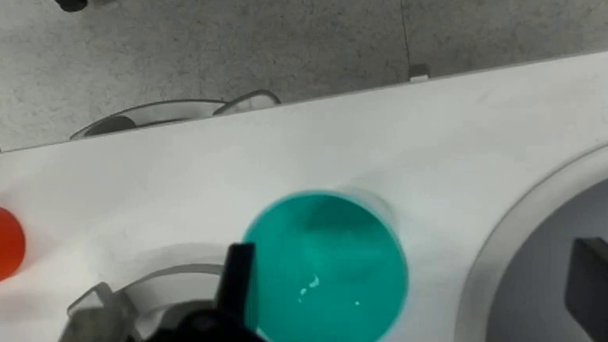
> Depth reading at the empty cup near (327,274), in cm? Format: JSON
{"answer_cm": 23.1}
> The basin near (478,296) is how far from the camera, in cm? Format: JSON
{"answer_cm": 21.5}
> Compare point (578,91) with point (237,255): which one is closer to the camera? Format: JSON
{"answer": "point (237,255)"}
> Let me know whether point (250,93) is farther from the camera than 30 centimetres. Format: JSON
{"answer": true}
> Please tell me the depth of point (0,43) as seen from the camera. Measure in cm. Format: JSON
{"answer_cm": 78.3}
> How far are the empty cup near (327,274) and point (294,194) from each other, in cm? Format: JSON
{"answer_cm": 3.5}
> I'd like the distance from the camera to point (294,194). Measure in cm. Format: JSON
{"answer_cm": 23.0}
> quick q: point (6,340) under 52 centimetres from the cam? Format: JSON
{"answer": true}
